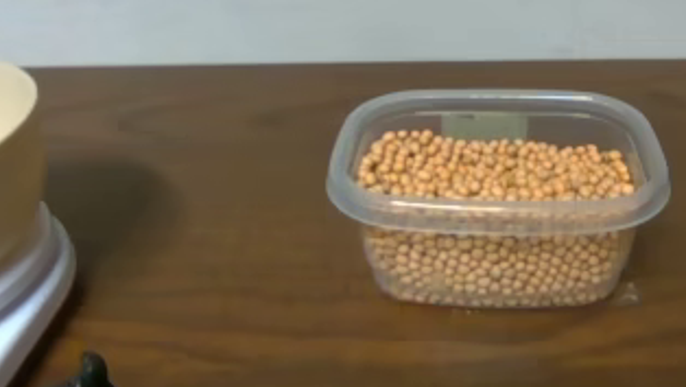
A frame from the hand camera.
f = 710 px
I'd like the distance from the camera to point (368, 337). I need it in cm. Answer in a sentence. Answer: The camera is 34.1 cm from point (368, 337).
Where along the depth axis is point (628, 315), counting from the camera (cm)? Answer in a sentence. Answer: It's roughly 33.1 cm from the lens.
What distance is there between point (110, 49) and point (57, 337) (cm)? Answer in a sentence. Answer: That's roughly 34.0 cm.
